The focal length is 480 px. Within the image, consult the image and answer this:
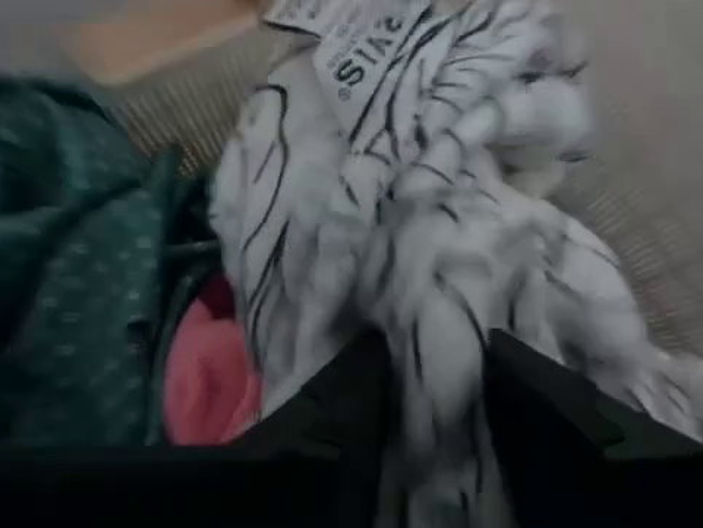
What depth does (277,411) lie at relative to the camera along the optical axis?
0.069m

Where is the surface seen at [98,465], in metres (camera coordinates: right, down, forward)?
(-0.019, 0.015, 0.038)

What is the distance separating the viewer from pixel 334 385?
0.078 metres

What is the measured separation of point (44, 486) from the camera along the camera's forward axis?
0.039 metres

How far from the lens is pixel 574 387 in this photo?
0.073m

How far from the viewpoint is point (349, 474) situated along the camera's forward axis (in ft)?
0.202

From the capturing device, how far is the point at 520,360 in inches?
3.35

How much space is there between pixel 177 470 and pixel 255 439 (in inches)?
0.98

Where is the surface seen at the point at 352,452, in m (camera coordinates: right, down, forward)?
(0.000, 0.025, 0.064)

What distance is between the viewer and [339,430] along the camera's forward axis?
0.063 m

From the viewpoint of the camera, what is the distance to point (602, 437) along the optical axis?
0.058 metres

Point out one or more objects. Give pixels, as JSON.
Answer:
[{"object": "white tag", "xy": [362, 35]}, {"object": "leaf-print garment", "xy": [415, 220]}]

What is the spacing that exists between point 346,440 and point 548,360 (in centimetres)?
4.4
